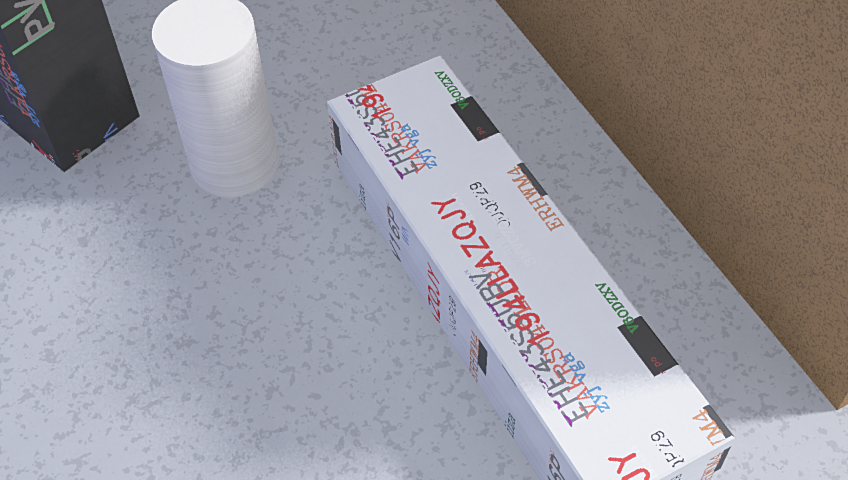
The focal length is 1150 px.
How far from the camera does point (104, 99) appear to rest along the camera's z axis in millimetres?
436

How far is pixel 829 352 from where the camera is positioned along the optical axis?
1.208ft

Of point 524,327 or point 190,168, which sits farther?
point 190,168

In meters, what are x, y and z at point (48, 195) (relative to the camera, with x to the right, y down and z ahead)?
(-0.143, -0.017, 0.436)

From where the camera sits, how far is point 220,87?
38.6cm

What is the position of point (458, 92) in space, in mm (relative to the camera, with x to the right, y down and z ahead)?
(12, -53, 414)

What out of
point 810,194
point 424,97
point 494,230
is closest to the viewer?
point 810,194

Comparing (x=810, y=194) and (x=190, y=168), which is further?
(x=190, y=168)

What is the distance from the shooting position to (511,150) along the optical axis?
0.40m

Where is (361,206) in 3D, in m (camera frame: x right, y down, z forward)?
(-0.023, -0.013, 0.430)

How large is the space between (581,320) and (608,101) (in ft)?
0.37

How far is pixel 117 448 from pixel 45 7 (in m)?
0.15

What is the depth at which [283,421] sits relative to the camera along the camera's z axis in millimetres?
379

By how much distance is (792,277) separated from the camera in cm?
37.0

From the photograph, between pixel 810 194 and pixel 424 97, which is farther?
pixel 424 97

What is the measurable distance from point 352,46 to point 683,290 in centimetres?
17.3

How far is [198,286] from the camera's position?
41.1 cm

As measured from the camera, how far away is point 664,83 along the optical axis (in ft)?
1.29

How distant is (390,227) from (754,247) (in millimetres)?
125

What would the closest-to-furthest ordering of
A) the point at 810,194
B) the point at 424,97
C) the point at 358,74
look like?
the point at 810,194, the point at 424,97, the point at 358,74

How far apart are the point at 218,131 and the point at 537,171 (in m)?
0.12

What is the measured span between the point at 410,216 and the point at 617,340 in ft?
0.26

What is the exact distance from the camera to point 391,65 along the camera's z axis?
472 mm
